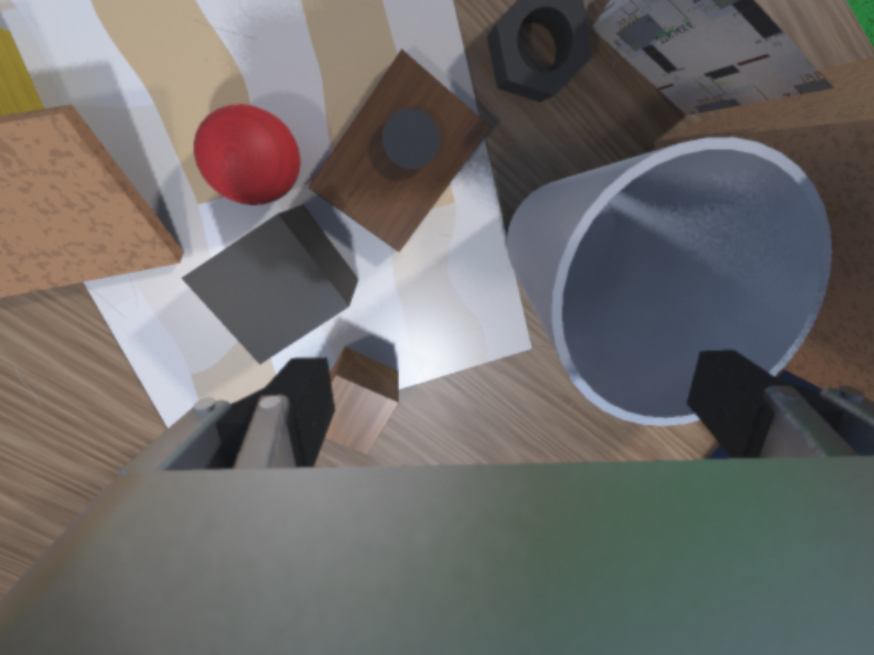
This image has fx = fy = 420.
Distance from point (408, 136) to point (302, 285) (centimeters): 7.9 cm
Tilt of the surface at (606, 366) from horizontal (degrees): 82 degrees
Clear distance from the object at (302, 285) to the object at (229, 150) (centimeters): 0.6 cm
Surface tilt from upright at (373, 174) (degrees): 90 degrees
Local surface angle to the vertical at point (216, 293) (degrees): 90 degrees
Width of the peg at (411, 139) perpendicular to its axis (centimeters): 2.5 cm
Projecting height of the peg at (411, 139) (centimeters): 0.6 cm
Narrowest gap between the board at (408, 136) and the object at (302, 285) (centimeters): 1.0 cm
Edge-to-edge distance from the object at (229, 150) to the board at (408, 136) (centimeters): 0.6 cm
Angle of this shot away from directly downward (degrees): 22 degrees
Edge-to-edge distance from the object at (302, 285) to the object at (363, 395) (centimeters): 2.6 cm
